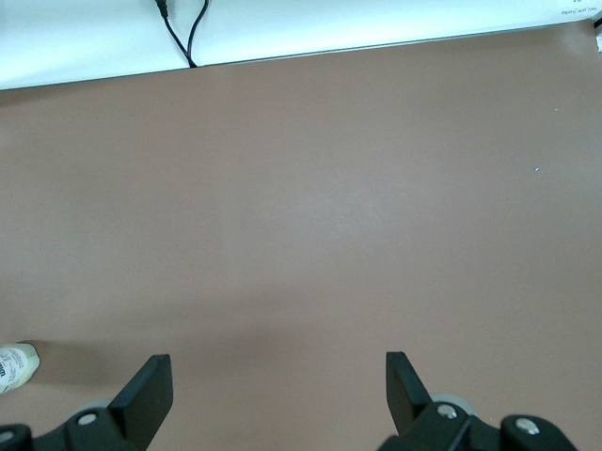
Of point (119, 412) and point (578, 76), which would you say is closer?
point (119, 412)

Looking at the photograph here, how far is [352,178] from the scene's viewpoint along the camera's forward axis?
65.8 centimetres

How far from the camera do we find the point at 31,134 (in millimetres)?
653

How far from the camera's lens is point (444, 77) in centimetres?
67.0

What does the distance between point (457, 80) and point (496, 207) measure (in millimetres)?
245

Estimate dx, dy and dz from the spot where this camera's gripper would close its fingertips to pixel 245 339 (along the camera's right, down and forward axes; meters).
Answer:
(-0.091, 0.139, 0.475)

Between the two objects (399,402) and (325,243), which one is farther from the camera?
(325,243)

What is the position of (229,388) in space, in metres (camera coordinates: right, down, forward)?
(-0.130, 0.283, 0.634)

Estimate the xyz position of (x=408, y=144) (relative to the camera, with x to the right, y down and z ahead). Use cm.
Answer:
(19.2, -15.1, 66.3)

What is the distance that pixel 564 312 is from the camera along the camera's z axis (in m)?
0.65

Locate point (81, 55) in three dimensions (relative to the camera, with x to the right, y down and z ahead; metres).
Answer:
(-0.398, -0.308, 0.647)

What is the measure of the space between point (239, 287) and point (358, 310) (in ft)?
0.70

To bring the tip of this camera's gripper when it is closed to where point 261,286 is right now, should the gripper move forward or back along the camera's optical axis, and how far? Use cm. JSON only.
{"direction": "forward", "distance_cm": 48.0}

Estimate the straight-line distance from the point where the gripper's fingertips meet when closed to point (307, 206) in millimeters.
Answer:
499

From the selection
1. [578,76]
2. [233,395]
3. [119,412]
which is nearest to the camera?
[119,412]

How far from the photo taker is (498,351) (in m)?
0.65

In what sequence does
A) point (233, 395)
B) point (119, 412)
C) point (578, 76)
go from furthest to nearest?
point (578, 76) → point (233, 395) → point (119, 412)

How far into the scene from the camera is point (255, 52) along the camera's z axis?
664mm

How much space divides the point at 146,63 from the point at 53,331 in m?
0.51

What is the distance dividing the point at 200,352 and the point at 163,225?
0.773ft

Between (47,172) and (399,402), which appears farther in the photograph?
(47,172)

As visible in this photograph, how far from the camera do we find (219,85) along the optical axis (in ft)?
2.18

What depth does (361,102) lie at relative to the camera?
2.184ft

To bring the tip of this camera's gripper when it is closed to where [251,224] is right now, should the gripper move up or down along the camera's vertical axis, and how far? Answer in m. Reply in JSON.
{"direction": "up", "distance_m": 0.065}

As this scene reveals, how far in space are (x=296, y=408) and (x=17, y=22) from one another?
0.83 metres

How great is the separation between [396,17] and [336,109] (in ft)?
0.64

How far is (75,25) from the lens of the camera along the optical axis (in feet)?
2.08
